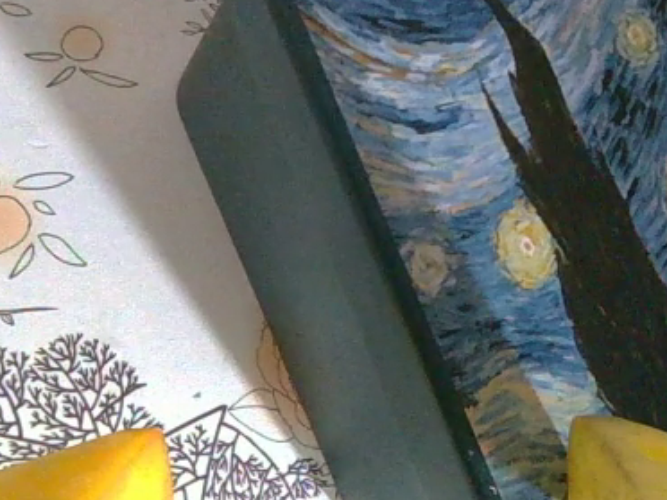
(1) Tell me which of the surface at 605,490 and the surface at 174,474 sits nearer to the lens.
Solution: surface at 605,490
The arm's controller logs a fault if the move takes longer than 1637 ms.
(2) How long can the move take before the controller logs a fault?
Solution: 1637 ms
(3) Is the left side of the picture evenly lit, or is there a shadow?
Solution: There's a shadow across it
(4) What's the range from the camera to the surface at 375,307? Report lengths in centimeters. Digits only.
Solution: 9.5
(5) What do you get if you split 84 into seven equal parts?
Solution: 12 in each part
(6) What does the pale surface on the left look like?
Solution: White with printed plant and flower drawings
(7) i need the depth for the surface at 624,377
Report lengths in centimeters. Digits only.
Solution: 9.9
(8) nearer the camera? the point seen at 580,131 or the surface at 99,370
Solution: point seen at 580,131
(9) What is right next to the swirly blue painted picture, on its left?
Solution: A long dark grey object
